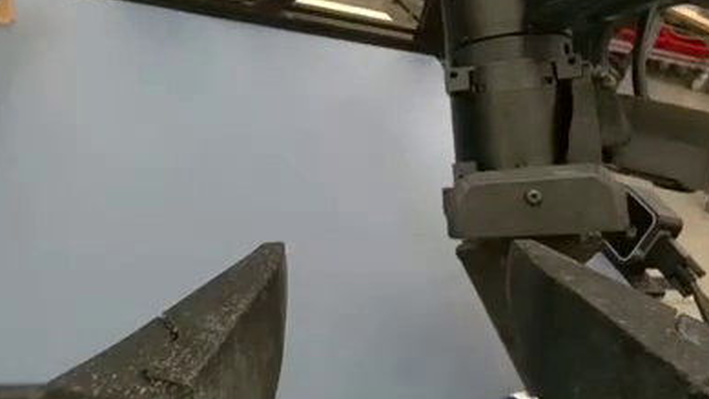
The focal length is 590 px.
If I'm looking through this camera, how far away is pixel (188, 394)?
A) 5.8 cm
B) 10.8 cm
A
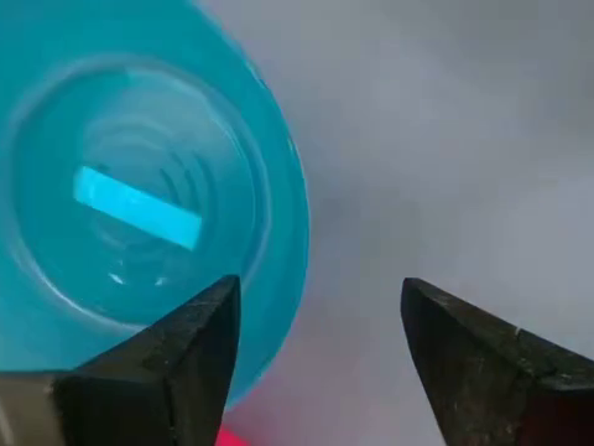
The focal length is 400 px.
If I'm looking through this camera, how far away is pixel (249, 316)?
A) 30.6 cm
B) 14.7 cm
B
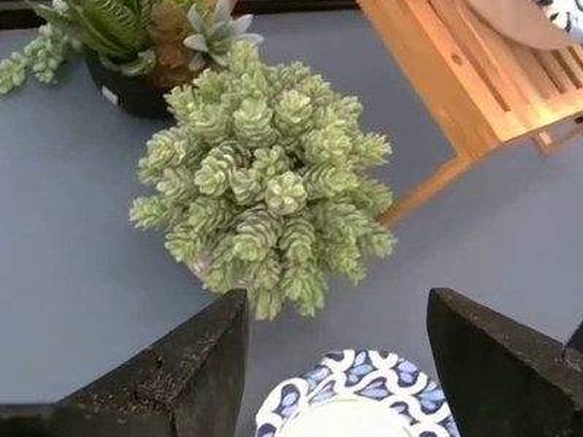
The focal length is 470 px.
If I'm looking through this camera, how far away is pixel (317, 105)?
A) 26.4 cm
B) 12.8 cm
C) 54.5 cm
A
